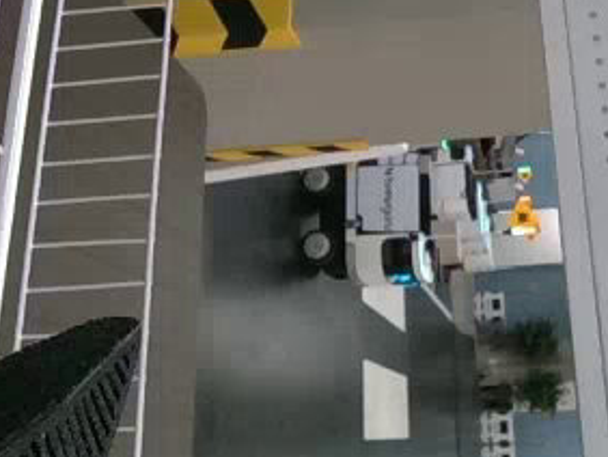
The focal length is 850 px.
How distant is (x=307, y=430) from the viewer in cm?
492.6

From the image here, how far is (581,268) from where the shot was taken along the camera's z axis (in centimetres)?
46.7

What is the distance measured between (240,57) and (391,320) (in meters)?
5.61

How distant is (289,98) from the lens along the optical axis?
2099 millimetres

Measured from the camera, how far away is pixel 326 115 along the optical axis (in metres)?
2.21

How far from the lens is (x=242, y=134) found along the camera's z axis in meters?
2.37

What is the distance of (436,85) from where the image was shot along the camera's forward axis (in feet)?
6.57

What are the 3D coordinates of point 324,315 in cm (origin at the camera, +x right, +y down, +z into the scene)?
(14.3, 53.4, 544.9)

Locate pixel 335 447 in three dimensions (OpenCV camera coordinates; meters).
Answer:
(0.212, 1.324, 5.424)

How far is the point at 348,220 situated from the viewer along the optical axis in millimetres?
4749

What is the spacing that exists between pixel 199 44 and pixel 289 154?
785 millimetres

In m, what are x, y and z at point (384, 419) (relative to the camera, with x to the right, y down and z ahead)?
(0.644, 1.469, 6.796)

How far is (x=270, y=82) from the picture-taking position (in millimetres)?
2009

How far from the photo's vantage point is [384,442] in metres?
6.78
